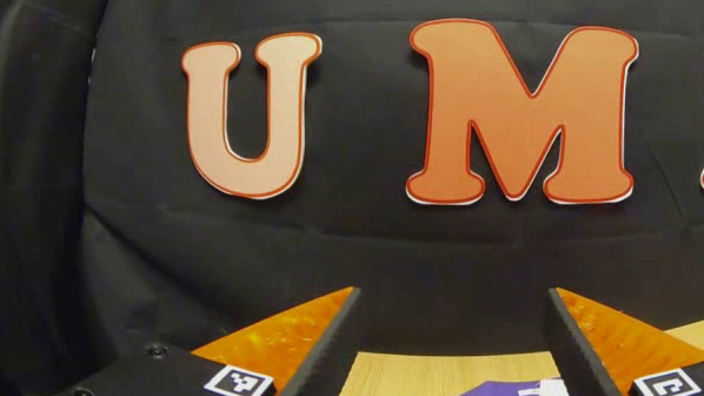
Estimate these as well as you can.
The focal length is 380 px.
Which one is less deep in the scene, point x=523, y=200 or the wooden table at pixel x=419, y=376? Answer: point x=523, y=200
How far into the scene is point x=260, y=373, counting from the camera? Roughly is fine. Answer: 10 cm
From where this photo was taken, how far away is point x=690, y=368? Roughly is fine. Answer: 6 cm
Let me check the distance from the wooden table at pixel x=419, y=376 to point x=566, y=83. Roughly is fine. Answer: 69 cm
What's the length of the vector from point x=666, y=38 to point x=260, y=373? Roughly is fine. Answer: 74 cm
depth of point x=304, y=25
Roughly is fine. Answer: 62 cm
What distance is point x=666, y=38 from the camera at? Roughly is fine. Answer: 42 cm
